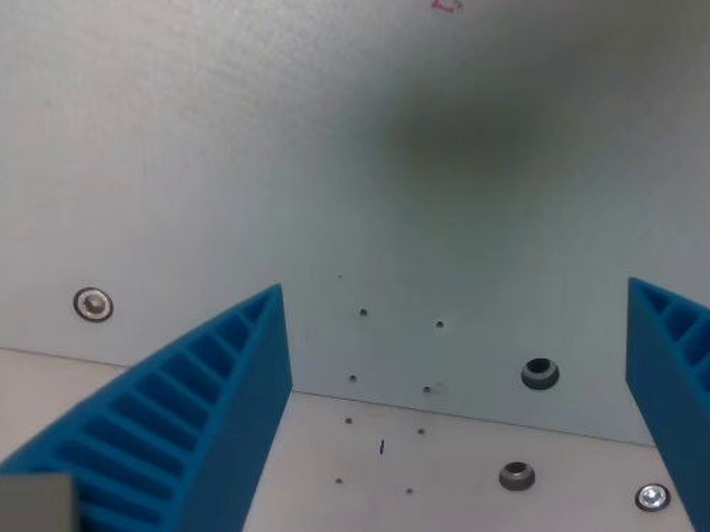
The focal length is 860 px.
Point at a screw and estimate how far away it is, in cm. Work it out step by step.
Pixel: (93, 305)
Endpoints: (74, 296), (110, 313)
Apparent size = √((110 − 74)² + (313 − 296)²) = 40 px
True size ≈ 1.4 cm
Depth = focal length × true size / apparent size = 860 × 1.4 / 40 = 30.1 cm
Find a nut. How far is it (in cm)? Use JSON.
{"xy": [518, 475], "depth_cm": 34.2}
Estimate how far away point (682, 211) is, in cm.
29.7
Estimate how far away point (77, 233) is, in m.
0.297
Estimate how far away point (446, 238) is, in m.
0.300
